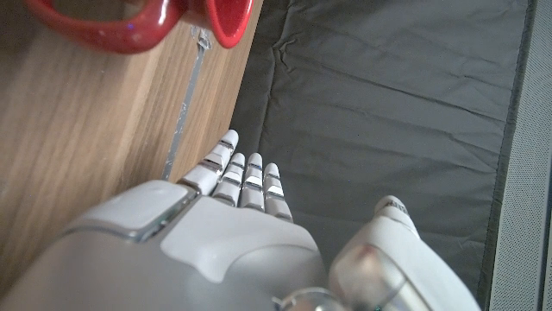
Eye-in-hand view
Say the depth of the surface at [471, 139]. I need it in centimeters. Digits only.
Answer:
60.4
the depth at the surface at [88, 15]? I need it in centimeters. Digits only.
Answer:
10.3
need distance the surface at [466, 203] to the surface at [88, 47]
I need it in centimeters. Digits only.
Answer:
85.2
Report the depth value at the surface at [88, 47]. I need it in centimeters. Digits only.
Answer:
6.6
From where this photo was taken, how far away is the surface at [114, 49]? I need it in centimeters. Digits only.
Answer:
6.6
Estimate how far from the lens the surface at [466, 203] is. I need it in centimeters. Digits only.
Answer:
59.7
the depth at the surface at [68, 113]? I need it in centimeters. Digits only.
Answer:
10.5
Work out how far the surface at [434, 250] is from the camera's viewpoint. I need it in centimeters. Digits only.
Answer:
58.1
